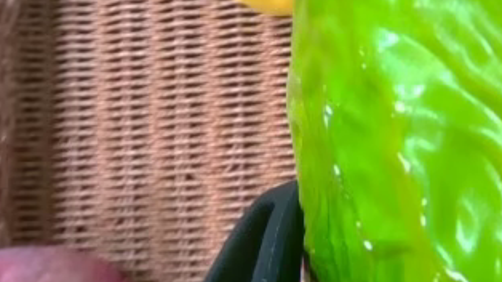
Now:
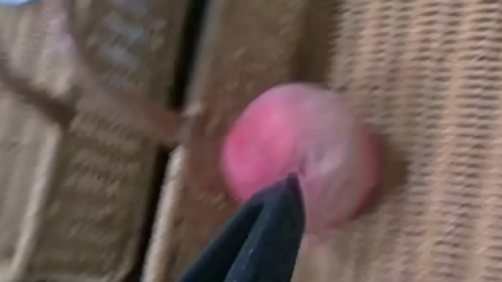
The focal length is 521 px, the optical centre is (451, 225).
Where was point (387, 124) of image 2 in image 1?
[143, 258]
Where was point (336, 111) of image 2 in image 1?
[57, 270]
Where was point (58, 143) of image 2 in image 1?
out of view
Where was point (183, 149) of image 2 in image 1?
out of view
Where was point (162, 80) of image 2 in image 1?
out of view
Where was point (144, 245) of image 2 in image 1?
out of view
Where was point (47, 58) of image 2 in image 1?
out of view
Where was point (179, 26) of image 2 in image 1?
out of view
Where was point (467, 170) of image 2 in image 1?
out of view
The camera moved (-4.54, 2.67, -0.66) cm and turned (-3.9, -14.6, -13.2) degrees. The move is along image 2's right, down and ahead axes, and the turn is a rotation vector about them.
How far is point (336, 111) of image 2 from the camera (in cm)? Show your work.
In image 1: (57, 270)
Lens distortion: too large to triangulate
Depth by eye ≈ 24.1 cm
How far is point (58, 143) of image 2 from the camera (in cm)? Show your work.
In image 1: out of view, so can't triangulate
Depth by eye ≈ 27.4 cm
